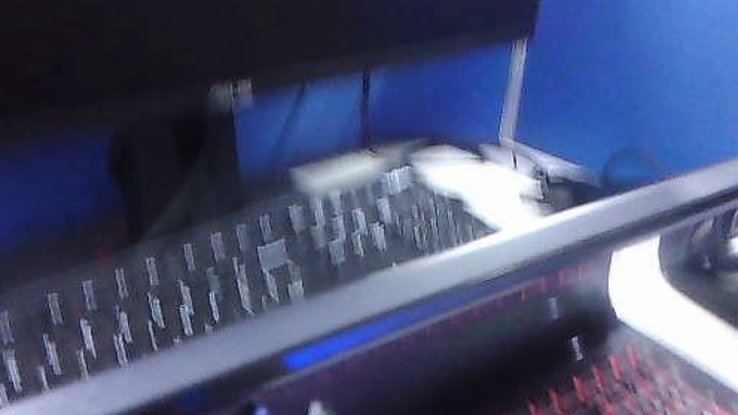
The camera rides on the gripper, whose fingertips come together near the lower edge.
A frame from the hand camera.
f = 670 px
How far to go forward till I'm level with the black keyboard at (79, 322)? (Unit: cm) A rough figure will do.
Approx. 21 centimetres
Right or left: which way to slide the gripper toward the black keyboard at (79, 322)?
Left
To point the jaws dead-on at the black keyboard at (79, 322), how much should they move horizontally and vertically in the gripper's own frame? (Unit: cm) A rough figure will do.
Left 14 centimetres, down 19 centimetres
